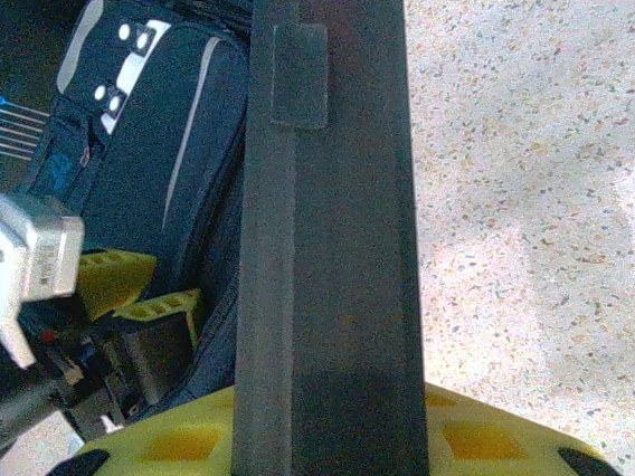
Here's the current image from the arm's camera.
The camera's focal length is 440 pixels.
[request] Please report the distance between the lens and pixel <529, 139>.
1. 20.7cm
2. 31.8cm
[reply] 1
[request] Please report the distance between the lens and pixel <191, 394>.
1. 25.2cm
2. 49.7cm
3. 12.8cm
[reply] 1
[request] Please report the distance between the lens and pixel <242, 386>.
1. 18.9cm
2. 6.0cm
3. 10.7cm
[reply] 2
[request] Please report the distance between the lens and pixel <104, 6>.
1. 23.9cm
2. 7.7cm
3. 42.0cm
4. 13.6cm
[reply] 3
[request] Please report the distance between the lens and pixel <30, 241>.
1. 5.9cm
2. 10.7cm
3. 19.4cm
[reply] 3
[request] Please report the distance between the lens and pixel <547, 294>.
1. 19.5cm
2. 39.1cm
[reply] 1
